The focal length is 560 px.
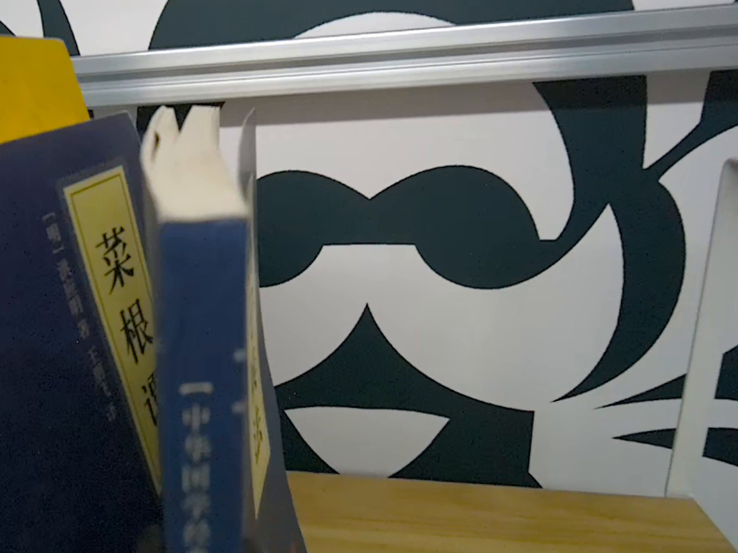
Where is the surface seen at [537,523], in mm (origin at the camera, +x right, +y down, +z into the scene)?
(72, 105, 293)

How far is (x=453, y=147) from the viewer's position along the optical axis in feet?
1.259

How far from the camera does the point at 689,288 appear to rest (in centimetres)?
42.6

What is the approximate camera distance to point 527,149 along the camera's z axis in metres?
0.388

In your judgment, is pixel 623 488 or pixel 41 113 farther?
pixel 623 488

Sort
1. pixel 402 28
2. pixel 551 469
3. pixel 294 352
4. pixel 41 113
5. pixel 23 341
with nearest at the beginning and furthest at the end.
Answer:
pixel 23 341 < pixel 41 113 < pixel 402 28 < pixel 294 352 < pixel 551 469

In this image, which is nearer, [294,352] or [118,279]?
[118,279]

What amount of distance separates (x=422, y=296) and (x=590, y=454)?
6.42 inches

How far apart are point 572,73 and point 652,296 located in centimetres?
15.7

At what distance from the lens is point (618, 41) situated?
13.58 inches

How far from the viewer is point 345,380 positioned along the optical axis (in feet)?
1.418

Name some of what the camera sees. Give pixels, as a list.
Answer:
- navy book (203, 393)

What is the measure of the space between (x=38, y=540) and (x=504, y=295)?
0.349 meters

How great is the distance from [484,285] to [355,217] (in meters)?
0.097

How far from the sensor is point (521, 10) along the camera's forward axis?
1.166 feet

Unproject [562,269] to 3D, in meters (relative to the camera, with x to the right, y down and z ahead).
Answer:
(0.120, -0.006, 0.416)

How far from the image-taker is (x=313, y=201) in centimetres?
38.9

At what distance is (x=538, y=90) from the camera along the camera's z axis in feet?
1.234
